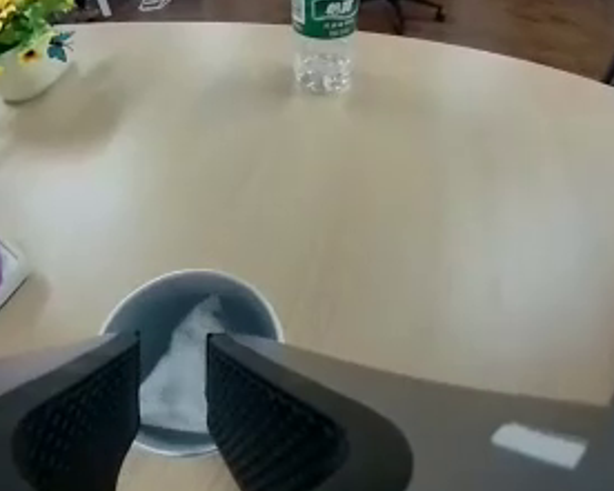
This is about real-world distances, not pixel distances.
Q1. How far does pixel x=43, y=169 sit from pixel x=34, y=236?
A1. 87mm

Q2. I want to know how far pixel x=183, y=23 is from the camera.
A2. 424mm

Q3. At which pixel can you see a grey cup, and how far away, in mm?
A3. x=190, y=292, 142mm

